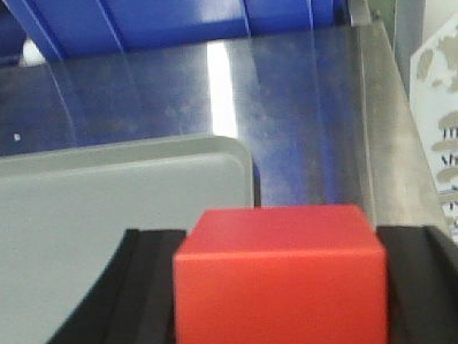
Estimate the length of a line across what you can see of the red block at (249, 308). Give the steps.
Physical span ≈ 3.5 cm
Opposite edges: (174, 311), (389, 304)
Apparent span = √((389 - 174)² + (311 - 304)²) = 215 px
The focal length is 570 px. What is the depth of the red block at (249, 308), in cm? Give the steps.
Distance = focal length × physical span / apparent span = 570 × 3.5 / 215 = 9.3 cm
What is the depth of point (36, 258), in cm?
40.1
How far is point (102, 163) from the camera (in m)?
0.451
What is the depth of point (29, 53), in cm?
61.8
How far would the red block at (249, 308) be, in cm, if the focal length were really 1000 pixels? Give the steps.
Distance = focal length × physical span / apparent span = 1000 × 3.5 / 215 = 16.3 cm
